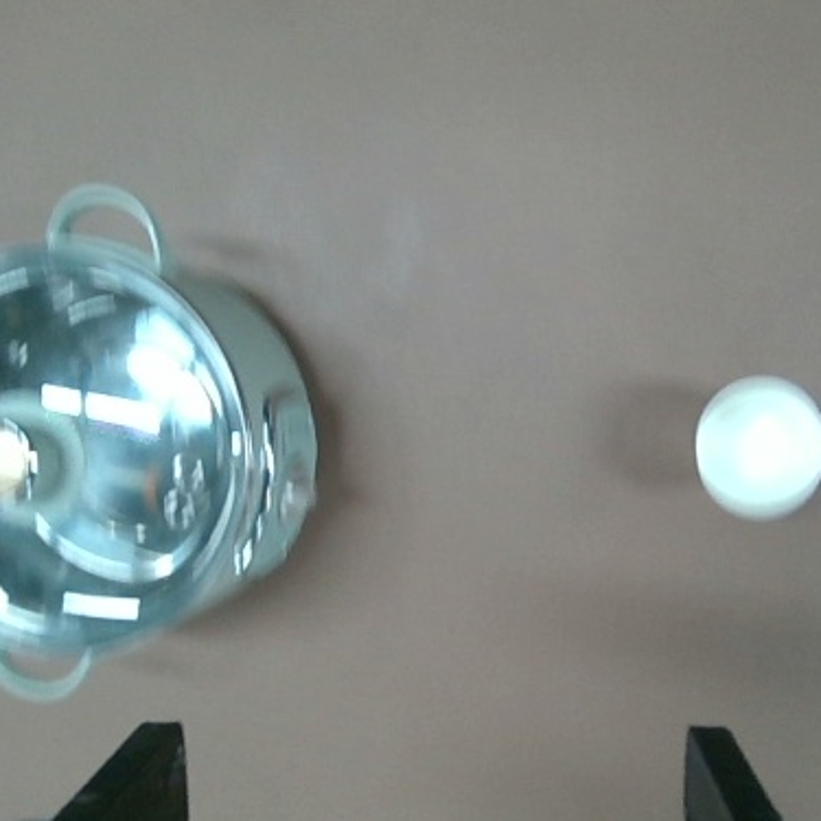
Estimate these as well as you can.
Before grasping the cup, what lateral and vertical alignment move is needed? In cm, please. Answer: right by 18.0 and up by 3.2
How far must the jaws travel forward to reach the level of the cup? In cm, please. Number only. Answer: 37.2
